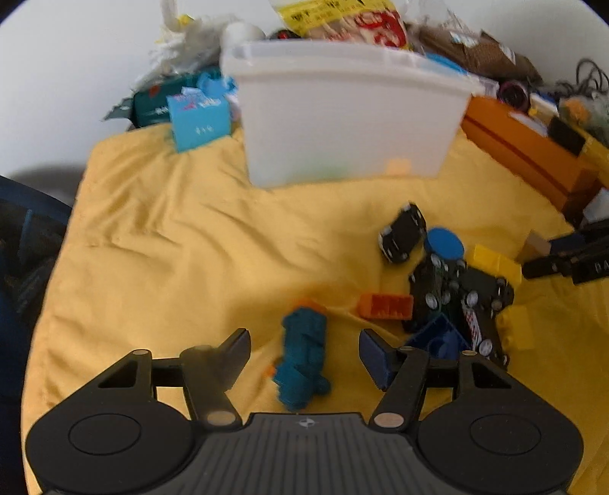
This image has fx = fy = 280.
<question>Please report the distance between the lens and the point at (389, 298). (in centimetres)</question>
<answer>Around 17.2 centimetres.</answer>
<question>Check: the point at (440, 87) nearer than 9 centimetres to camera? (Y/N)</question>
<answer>N.</answer>
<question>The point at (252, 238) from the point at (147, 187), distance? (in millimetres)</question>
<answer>Around 166 millimetres.</answer>
